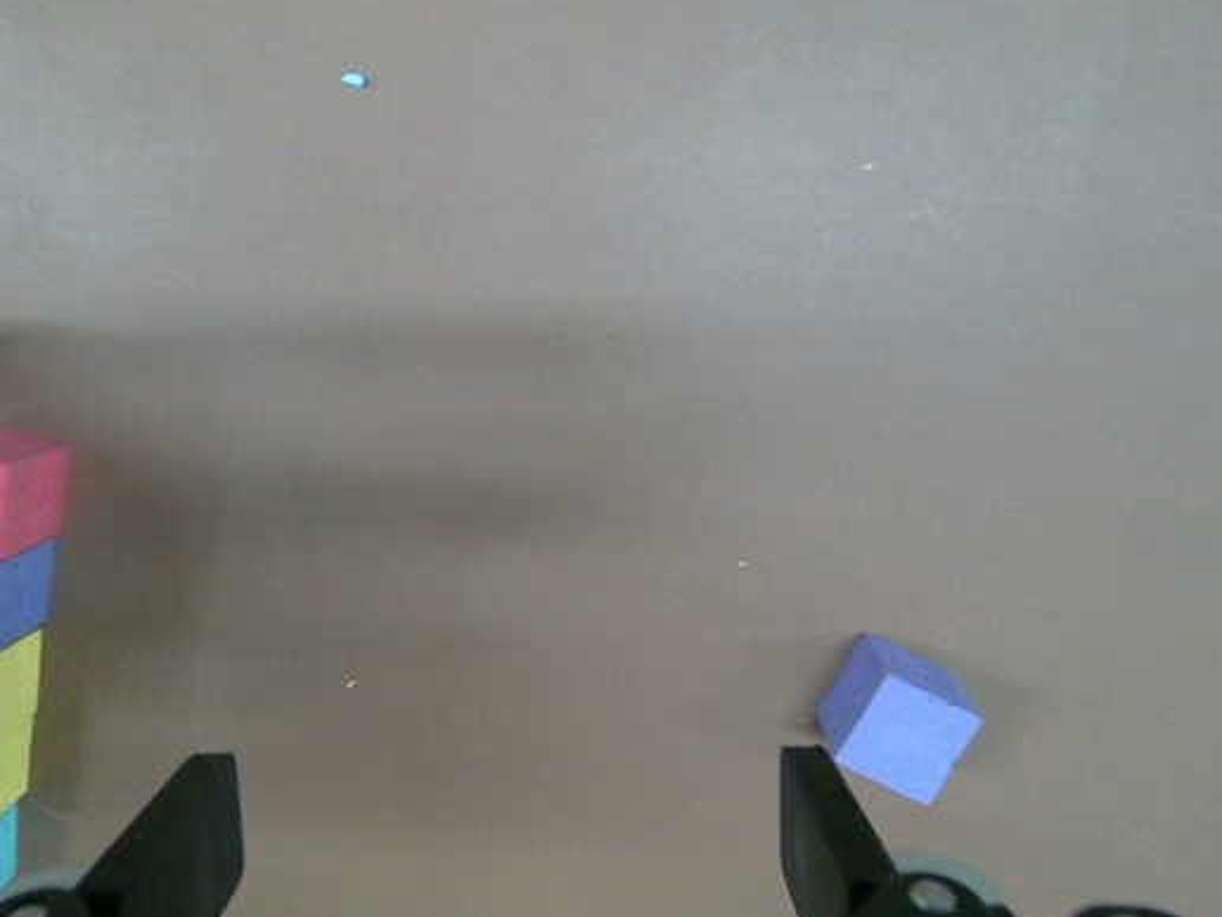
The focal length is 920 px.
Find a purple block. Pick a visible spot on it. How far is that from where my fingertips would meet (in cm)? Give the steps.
Where the fingertips would meet: pixel (513, 759), depth ≈ 16.4 cm
Purple block: pixel (896, 716), depth ≈ 49.3 cm
Forward = object depth − fingertip depth = 49.3 − 16.4 = 32.9 cm
Right of the fingertips ≈ 18.5 cm
Down from the fingertips ≈ 9.7 cm
Distance = √(forward² + right² + down²) = √(32.9² + 18.5² + 9.7²) = 39.0 cm
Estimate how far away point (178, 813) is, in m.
0.131
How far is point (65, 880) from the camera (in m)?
0.636
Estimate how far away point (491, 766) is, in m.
0.584
